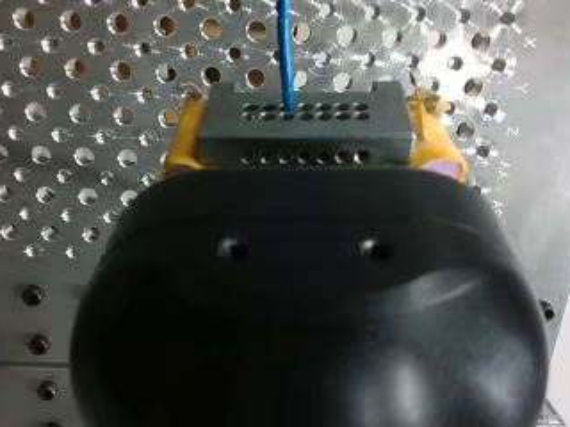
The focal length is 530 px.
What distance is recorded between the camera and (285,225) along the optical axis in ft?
0.265

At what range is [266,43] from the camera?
240 millimetres

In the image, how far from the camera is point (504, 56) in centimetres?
24.5

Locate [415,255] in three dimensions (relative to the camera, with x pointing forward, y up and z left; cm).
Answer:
(7.5, -0.6, -1.9)

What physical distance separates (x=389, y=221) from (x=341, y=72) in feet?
0.579

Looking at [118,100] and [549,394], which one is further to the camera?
[549,394]

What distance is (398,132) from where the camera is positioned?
11.7cm

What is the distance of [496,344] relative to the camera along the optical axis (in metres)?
0.074

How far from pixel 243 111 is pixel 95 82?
0.475 feet

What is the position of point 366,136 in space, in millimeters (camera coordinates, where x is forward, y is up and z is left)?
(116, 17, -18)

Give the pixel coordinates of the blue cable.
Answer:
(289, 40)

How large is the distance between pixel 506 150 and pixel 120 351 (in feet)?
0.764

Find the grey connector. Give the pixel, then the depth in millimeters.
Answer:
[307, 136], 116 millimeters

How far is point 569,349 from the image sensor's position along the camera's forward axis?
13.21 inches

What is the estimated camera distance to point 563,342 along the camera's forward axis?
33.3 cm

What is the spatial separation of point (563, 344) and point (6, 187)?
33.2 cm

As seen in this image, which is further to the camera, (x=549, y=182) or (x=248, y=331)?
(x=549, y=182)

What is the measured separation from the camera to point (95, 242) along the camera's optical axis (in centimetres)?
27.1

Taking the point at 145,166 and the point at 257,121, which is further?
the point at 145,166
